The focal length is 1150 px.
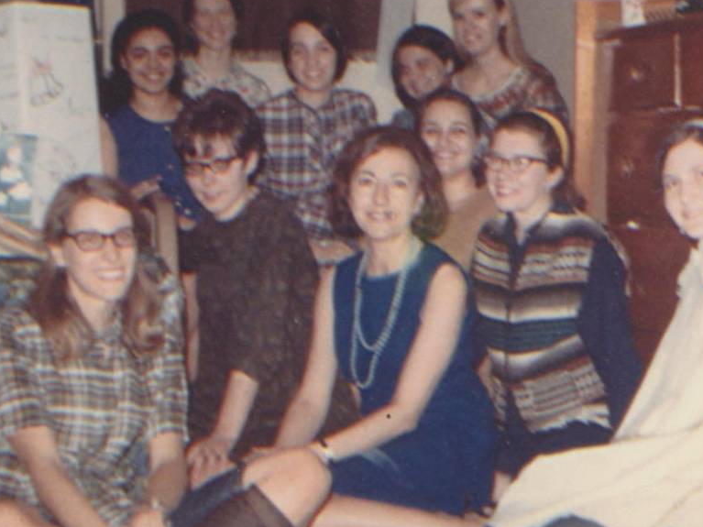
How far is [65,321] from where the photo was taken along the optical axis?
6.03ft

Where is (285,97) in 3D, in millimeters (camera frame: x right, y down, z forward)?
(-179, -449, 3099)

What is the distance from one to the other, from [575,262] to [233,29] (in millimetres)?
1516

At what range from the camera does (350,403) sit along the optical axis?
7.44 feet

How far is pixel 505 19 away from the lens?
308 cm

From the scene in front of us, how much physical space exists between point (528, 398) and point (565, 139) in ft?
1.73

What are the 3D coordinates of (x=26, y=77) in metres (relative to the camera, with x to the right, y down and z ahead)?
(-0.56, -0.32, 1.98)

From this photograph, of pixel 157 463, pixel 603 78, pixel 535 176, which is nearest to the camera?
pixel 157 463

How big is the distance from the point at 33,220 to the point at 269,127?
113 cm

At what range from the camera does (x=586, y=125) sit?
296cm

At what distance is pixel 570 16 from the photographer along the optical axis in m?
3.89

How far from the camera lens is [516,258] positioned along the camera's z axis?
2.28m

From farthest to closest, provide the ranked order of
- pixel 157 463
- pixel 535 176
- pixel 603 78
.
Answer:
pixel 603 78, pixel 535 176, pixel 157 463

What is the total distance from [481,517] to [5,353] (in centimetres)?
99

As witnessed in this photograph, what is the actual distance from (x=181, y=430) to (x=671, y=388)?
0.83 metres

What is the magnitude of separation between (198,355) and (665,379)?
0.95m

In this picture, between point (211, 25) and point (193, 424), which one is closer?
point (193, 424)

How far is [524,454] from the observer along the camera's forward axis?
7.43 feet

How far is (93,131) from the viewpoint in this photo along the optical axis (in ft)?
6.88

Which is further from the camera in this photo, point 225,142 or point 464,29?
point 464,29

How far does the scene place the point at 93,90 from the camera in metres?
2.08

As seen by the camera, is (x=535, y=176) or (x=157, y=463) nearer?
(x=157, y=463)

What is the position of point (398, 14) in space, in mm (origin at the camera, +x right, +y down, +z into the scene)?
(182, -970, 4444)
